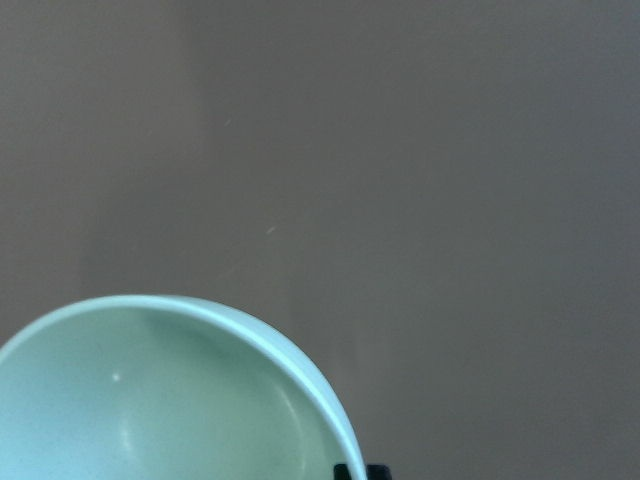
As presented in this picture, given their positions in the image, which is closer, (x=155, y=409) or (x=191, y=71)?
(x=155, y=409)

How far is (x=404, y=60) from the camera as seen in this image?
0.195 meters

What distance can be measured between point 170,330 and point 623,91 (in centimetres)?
19.5

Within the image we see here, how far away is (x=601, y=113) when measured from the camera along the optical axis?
177 mm

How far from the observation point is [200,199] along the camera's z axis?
22.6cm

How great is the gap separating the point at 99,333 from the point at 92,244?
0.088 m

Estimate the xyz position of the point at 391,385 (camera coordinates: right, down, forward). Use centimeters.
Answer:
(3.2, 6.7, 21.0)

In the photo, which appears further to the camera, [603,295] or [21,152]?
[21,152]

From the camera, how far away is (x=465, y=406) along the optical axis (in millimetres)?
202

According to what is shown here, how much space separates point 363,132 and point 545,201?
0.262 feet

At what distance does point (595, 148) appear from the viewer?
0.586 feet

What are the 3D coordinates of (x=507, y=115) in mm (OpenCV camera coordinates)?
(75, -49, 186)

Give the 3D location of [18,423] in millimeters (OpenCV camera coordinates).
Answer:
(-110, 68, 168)

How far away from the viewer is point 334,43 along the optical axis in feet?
0.661

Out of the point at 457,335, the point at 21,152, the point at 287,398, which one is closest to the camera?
the point at 287,398

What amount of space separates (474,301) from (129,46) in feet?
0.666

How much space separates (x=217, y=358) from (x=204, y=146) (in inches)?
4.00

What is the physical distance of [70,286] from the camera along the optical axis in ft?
0.829

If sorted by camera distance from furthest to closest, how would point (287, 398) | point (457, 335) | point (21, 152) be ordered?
1. point (21, 152)
2. point (457, 335)
3. point (287, 398)

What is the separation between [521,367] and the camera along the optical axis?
194mm

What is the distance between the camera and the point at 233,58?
21.4 centimetres

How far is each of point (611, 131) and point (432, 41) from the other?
0.078 m

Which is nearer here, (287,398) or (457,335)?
(287,398)
